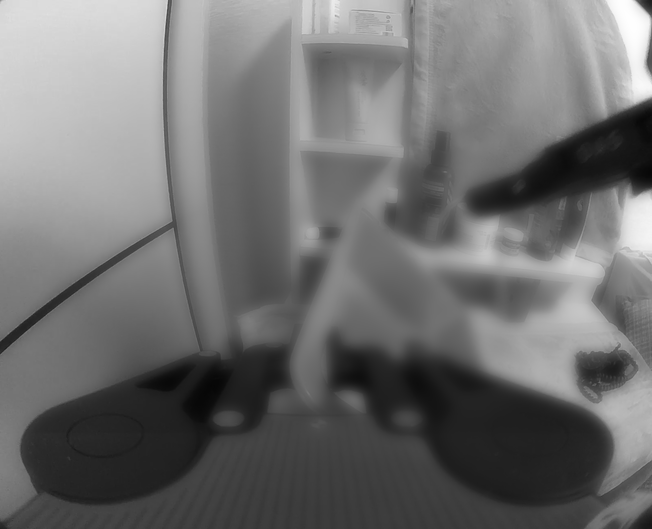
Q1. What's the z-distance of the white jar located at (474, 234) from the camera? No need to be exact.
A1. 14 in

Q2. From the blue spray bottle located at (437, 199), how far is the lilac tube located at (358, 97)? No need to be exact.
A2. 6 in

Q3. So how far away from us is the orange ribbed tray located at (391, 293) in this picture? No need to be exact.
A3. 13 in

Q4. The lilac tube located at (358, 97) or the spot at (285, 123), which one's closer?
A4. The lilac tube located at (358, 97)

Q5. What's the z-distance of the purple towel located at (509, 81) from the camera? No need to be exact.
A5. 11 in

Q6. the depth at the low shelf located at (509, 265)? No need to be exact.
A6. 13 in

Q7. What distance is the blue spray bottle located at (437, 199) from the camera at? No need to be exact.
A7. 14 in

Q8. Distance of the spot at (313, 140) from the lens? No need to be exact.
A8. 12 in

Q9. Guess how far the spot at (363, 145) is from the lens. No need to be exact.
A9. 12 in

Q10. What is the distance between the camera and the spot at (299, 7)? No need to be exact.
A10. 10 in

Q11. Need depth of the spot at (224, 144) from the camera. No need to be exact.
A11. 17 in

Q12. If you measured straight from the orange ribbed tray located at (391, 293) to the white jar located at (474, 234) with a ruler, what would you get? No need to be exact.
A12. 5 in

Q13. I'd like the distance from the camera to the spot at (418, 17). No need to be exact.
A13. 11 in

